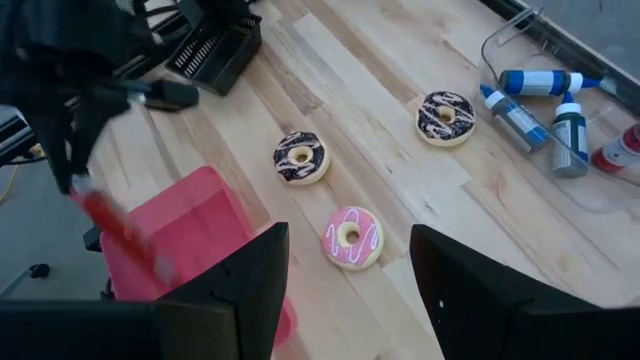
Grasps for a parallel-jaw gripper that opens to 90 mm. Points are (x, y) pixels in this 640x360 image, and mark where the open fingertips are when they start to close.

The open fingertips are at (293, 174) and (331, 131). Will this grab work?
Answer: No

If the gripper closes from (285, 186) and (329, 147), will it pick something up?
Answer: Yes

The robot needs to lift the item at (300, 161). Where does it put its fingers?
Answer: [[277, 176], [328, 147]]

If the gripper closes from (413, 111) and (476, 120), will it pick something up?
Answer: Yes

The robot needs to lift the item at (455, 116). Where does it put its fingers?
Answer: [[413, 116], [475, 132]]

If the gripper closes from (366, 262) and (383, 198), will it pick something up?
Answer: No

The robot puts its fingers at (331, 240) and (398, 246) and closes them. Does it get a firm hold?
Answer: No

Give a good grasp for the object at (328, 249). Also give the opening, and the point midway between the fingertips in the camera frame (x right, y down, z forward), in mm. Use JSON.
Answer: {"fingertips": [[323, 253], [383, 226]], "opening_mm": 90, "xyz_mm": [45, 79, 442]}

